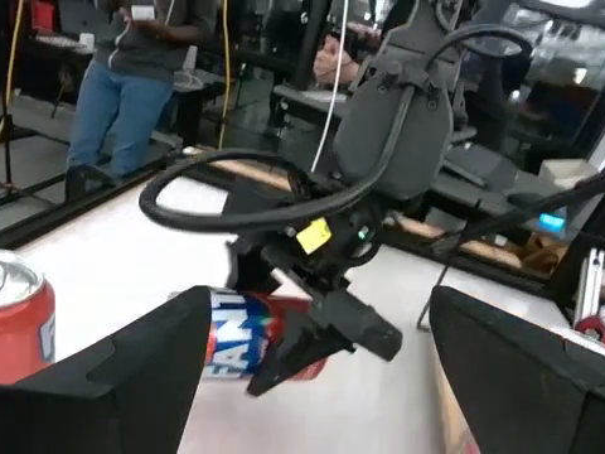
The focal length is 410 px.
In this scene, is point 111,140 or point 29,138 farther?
point 29,138

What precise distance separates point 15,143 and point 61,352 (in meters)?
2.866

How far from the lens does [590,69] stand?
123.99 inches

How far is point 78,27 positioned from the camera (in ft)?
7.251

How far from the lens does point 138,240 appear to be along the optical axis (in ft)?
1.697

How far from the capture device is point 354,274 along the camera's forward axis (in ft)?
1.965

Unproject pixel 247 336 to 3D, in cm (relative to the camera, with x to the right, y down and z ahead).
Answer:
(-3.8, 7.5, 27.7)

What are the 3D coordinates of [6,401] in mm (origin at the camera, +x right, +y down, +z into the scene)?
(-28, 17, 37)

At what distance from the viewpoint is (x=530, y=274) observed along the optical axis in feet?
2.449

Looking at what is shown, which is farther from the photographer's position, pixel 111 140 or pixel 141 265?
pixel 111 140

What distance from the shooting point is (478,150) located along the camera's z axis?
1.294m

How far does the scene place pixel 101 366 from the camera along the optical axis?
0.061 meters

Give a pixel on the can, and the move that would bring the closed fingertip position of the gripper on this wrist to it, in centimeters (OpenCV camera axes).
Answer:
(251, 347), offset (-3.9, 6.2, 16.8)

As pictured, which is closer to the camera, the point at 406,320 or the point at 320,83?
the point at 406,320

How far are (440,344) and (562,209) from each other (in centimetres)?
79.2

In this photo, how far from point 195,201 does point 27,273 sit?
436 millimetres

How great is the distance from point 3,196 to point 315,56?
180.7 cm

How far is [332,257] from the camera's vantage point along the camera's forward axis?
27.9 cm
